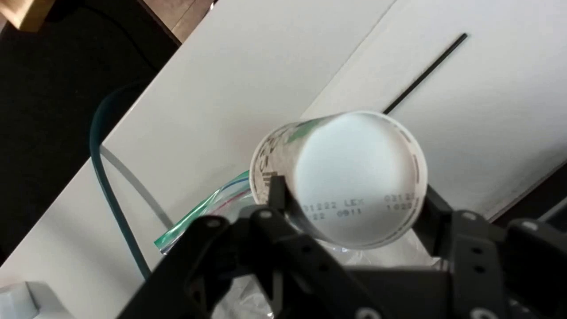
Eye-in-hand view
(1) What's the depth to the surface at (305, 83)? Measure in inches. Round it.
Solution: Somewhere near 11 inches.
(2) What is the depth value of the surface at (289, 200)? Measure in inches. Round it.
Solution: The camera is 6 inches from the surface at (289, 200).
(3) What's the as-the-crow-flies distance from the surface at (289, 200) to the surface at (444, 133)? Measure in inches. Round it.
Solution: roughly 7 inches
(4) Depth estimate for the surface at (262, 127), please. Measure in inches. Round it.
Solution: About 12 inches.
